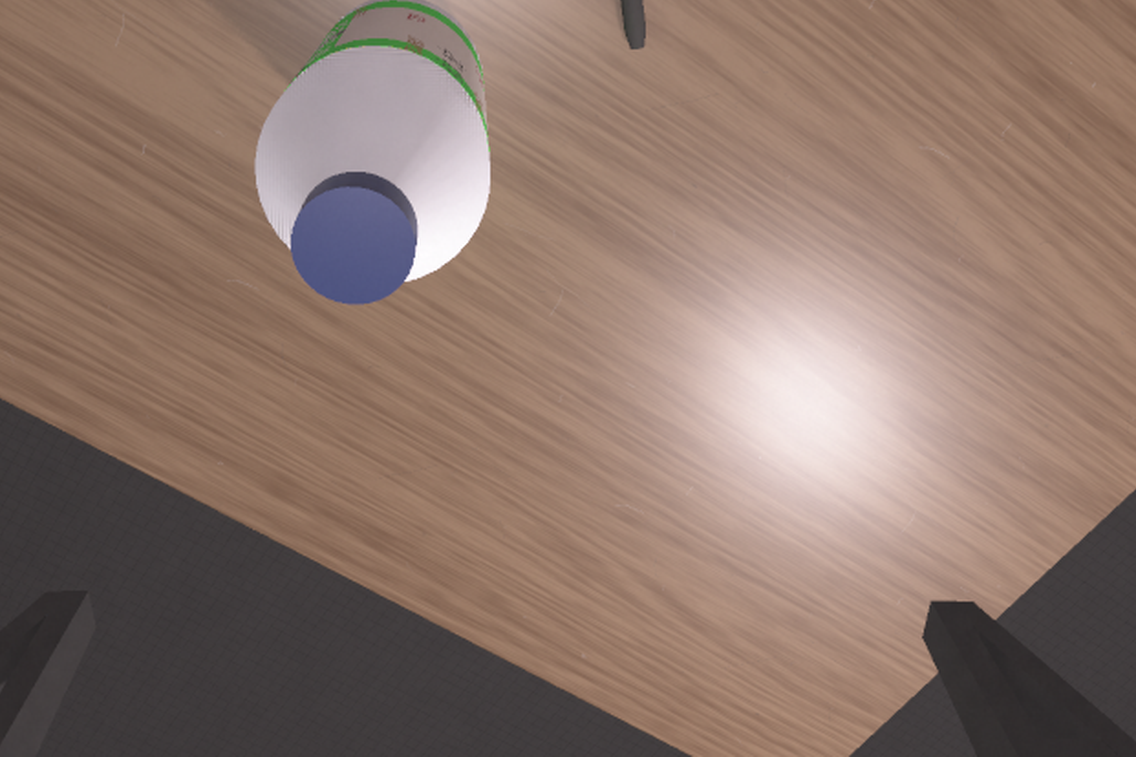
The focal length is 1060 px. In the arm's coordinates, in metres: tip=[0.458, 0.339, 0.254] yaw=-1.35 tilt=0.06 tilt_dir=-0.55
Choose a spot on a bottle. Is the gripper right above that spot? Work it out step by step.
Bottle: pixel (379, 149)
Going straight down, the gripper lands at: (481, 152)
Offset right in the picture ~ -0.027 m
Offset up in the picture ~ 0.009 m
Picture right, in the arm's axes = (cos(yaw), sin(yaw)) = (cos(-1.35), sin(-1.35)) = (0.219, -0.976)
Picture up, in the arm's axes = (-sin(yaw), cos(yaw)) = (0.976, 0.219)
Move = offset right * picture right + offset up * picture up = -0.027 * (0.219, -0.976) + 0.009 * (0.976, 0.219) = (0.003, 0.028) m
Target = tip + move = (0.458, 0.339) + (0.003, 0.028) = (0.461, 0.367) m
Distance to move = sqrt(0.003**2 + 0.028**2) = 0.028 m
Lined up (within 0.02 m)? 0.028 >= 0.02, so no
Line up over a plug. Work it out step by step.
Plug: pixel (632, 0)
Going straight down, the gripper lands at: (481, 152)
Offset right in the picture ~ 0.061 m
Offset up in the picture ~ 0.025 m
Picture right, in the arm's axes = (cos(yaw), sin(yaw)) = (cos(-1.35), sin(-1.35)) = (0.219, -0.976)
Picture up, in the arm's axes = (-sin(yaw), cos(yaw)) = (0.976, 0.219)
Move = offset right * picture right + offset up * picture up = 0.061 * (0.219, -0.976) + 0.025 * (0.976, 0.219) = (0.038, -0.054) m
Target = tip + move = (0.458, 0.339) + (0.038, -0.054) = (0.496, 0.285) m
Distance to move = sqrt(0.038**2 + (-0.054)**2) = 0.066 m
Already lined up (within 0.02 m)? 0.066 >= 0.02, so no
